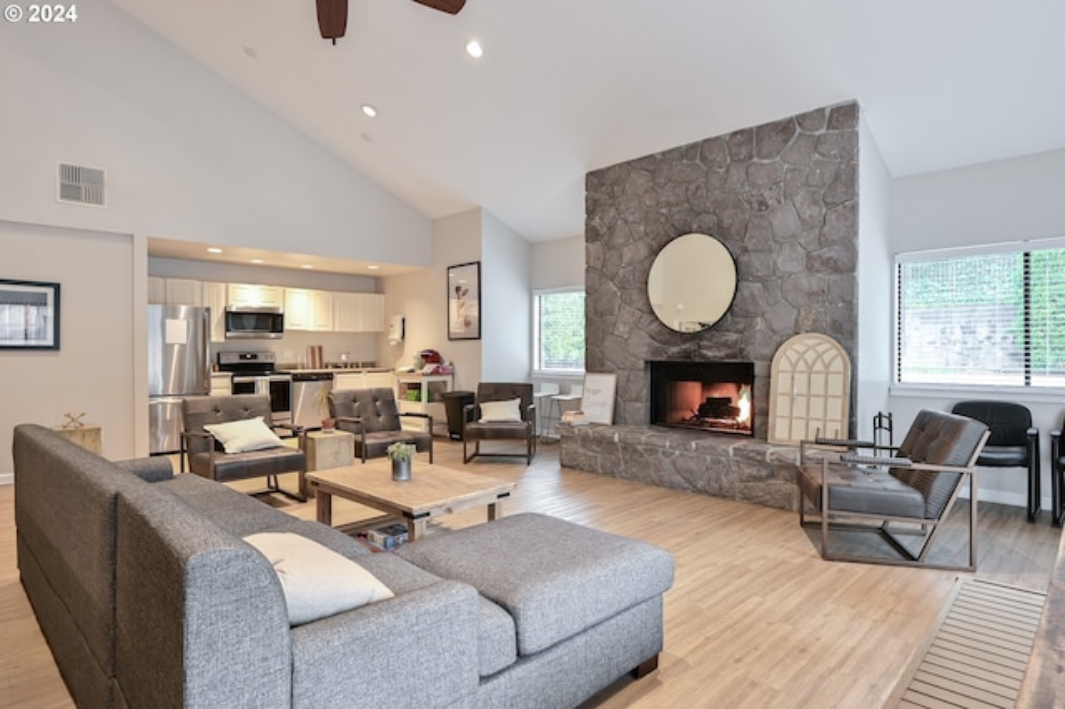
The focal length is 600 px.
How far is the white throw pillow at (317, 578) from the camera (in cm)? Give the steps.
Endpoints: (242, 538), (393, 596)
Physical size ≈ 43.0 cm
Size in the image = √((393 - 242)² + (596 - 538)²) = 162 px
Depth = focal length × physical size / size in the image = 600 × 43.0 / 162 = 159.3 cm
